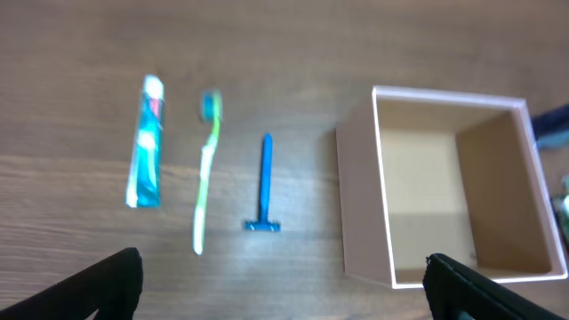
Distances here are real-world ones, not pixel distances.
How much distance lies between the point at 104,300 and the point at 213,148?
27.5 centimetres

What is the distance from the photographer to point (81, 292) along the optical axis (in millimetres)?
68

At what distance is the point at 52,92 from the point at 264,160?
25.2cm

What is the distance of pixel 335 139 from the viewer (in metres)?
0.380

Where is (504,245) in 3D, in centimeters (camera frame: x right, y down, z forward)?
(25.7, 10.0, 33.6)

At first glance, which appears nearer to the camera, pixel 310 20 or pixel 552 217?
pixel 552 217

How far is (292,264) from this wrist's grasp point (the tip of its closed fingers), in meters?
0.247

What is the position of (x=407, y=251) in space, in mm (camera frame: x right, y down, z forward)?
(151, 112, 356)

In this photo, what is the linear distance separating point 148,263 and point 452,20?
1.876ft

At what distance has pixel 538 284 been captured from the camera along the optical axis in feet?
1.248

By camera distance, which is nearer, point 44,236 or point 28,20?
point 44,236

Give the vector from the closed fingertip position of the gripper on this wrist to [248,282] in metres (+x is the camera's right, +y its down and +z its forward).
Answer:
(-0.039, 0.098, 0.218)

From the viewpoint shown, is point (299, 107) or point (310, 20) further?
point (310, 20)

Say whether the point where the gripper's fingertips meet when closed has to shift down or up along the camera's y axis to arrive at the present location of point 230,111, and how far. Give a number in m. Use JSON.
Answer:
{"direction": "up", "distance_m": 0.095}

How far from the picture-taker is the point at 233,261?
31.5 centimetres

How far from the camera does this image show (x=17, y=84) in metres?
0.320

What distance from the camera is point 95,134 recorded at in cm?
32.2

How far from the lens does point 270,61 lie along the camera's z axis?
0.391 metres

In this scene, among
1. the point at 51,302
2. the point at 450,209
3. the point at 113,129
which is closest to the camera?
the point at 51,302

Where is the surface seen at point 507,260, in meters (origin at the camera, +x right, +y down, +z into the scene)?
(0.257, 0.116, 0.331)

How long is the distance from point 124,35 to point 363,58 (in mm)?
322

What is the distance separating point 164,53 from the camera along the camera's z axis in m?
0.364

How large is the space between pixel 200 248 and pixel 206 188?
0.065 m

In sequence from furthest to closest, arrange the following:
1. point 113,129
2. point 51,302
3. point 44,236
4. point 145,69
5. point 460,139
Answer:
1. point 460,139
2. point 145,69
3. point 113,129
4. point 44,236
5. point 51,302

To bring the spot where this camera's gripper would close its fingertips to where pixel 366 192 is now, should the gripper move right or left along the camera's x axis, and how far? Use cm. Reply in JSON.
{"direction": "right", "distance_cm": 8.3}

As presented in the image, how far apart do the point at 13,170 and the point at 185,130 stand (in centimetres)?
17.6

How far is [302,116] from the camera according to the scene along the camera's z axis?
0.378 metres
